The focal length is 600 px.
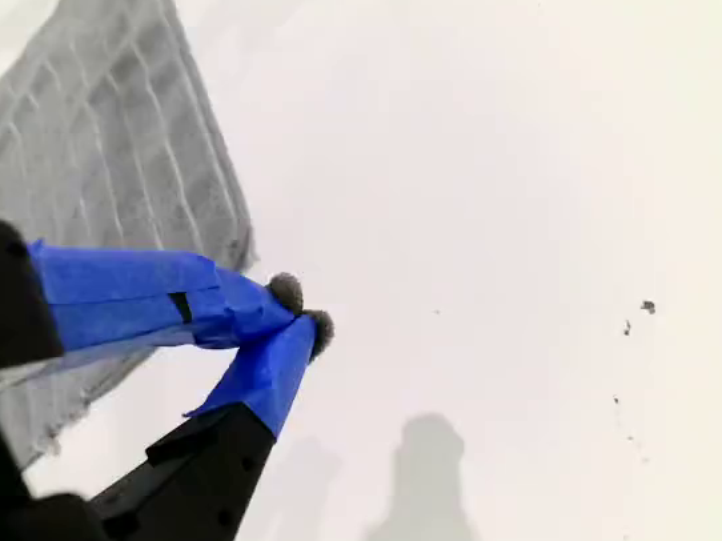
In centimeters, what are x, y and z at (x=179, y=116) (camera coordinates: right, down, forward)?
(-9.6, -8.1, 31.4)

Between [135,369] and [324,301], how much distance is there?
0.347 ft

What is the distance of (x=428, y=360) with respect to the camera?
21.6 centimetres

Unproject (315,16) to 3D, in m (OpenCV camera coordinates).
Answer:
(-0.022, -0.123, 0.289)

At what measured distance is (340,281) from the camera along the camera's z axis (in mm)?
241

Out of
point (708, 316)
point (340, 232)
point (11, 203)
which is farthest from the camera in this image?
point (11, 203)

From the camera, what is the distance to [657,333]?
183 mm

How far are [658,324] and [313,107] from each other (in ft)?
0.560

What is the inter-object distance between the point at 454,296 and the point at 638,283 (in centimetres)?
6.0

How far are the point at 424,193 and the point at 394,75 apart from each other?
2.31 inches

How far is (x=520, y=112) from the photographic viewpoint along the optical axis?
0.223 meters

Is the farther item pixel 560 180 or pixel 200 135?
pixel 200 135

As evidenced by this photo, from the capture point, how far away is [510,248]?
212 mm

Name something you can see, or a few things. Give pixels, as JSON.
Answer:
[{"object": "striped towel", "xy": [93, 143]}]

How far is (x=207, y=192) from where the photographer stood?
28.8cm

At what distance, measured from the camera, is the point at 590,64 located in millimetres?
214

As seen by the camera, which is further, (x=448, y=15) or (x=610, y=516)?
(x=448, y=15)

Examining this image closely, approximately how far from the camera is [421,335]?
219 mm
